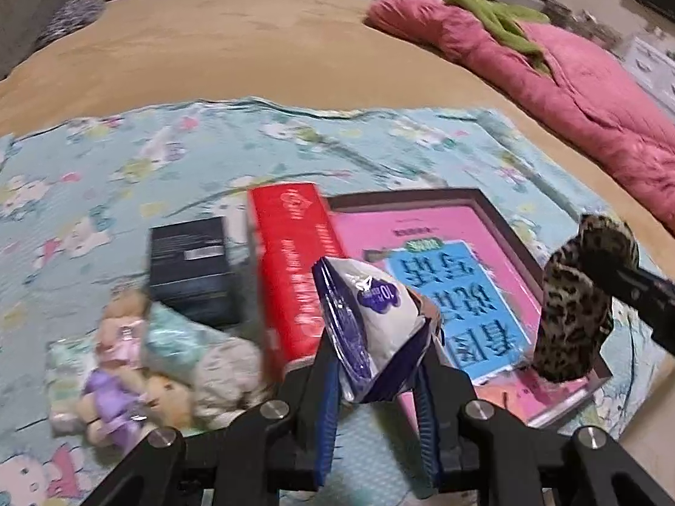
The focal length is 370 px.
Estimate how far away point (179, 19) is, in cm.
89.2
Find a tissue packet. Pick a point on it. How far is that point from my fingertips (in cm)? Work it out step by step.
Where the fingertips would meet: at (378, 340), depth ≈ 13.1 cm
Tissue packet: at (380, 335), depth ≈ 10.5 cm
Ahead = object depth − fingertip depth = 10.5 − 13.1 = -2.6 cm
Right of the fingertips ≈ 0.1 cm
Down from the fingertips ≈ -0.8 cm
Straight-line distance = √(ahead² + right² + down²) = √((-2.6)² + 0.1² + (-0.8)²) = 2.7 cm
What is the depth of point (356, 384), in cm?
10.1
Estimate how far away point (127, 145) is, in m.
0.448
